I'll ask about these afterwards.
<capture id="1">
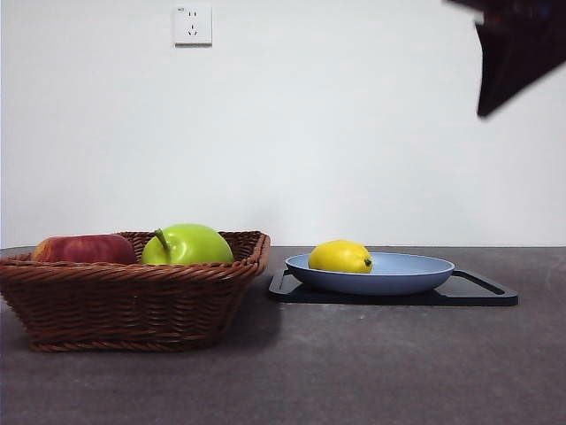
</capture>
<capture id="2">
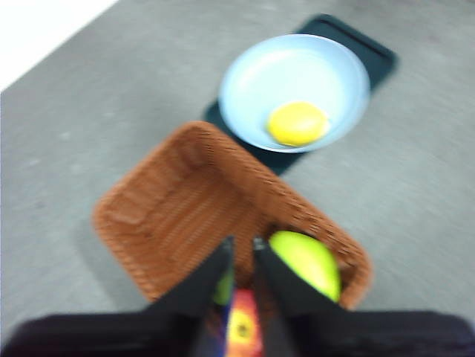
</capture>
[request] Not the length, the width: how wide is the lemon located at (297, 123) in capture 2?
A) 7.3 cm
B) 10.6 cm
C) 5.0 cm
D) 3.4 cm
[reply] A
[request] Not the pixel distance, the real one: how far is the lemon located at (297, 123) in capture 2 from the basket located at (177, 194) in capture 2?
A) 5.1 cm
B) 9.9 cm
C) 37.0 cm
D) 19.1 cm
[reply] D
